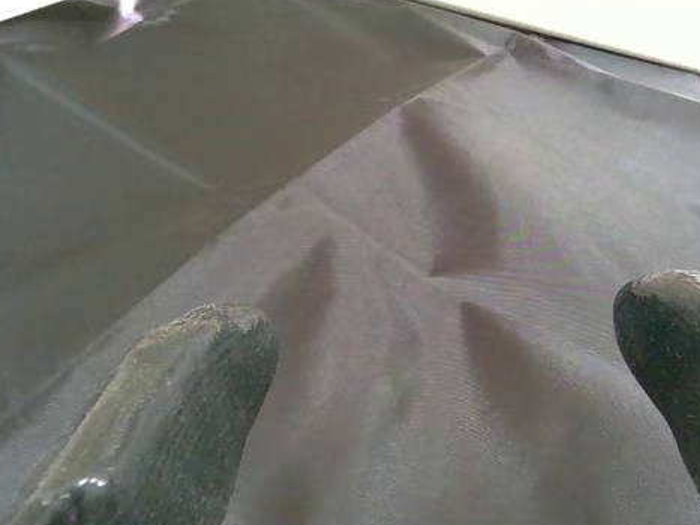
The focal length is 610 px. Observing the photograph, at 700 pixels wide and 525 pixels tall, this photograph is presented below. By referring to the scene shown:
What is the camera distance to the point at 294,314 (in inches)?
8.73

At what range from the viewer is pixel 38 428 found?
18.3 centimetres

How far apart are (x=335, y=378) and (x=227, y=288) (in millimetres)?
58

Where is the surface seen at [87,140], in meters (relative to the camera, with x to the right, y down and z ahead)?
(-0.126, -0.059, 0.301)

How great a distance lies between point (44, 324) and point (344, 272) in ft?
0.347

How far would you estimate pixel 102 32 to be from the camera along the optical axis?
1.240 ft

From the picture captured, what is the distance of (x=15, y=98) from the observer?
318mm

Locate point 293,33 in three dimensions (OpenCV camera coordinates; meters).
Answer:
(-0.037, -0.151, 0.404)

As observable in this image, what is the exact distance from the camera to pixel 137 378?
0.073 meters

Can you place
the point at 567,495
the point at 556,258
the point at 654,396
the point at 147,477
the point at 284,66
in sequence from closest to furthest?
1. the point at 147,477
2. the point at 654,396
3. the point at 567,495
4. the point at 556,258
5. the point at 284,66

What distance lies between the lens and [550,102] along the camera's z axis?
357mm

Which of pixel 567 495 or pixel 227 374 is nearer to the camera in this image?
pixel 227 374

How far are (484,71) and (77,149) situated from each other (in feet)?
0.783

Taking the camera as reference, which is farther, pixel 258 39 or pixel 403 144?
pixel 258 39

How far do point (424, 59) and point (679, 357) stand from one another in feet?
1.103

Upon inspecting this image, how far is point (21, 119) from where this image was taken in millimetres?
306

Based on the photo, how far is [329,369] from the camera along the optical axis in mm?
203

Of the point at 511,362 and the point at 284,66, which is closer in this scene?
the point at 511,362

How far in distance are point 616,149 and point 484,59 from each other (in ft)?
0.366

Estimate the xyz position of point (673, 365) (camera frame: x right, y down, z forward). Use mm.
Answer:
(46, 14, 83)

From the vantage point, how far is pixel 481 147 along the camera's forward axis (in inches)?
12.37

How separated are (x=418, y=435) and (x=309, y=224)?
0.110 metres

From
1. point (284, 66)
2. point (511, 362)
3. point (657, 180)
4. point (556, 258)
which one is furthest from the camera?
point (284, 66)
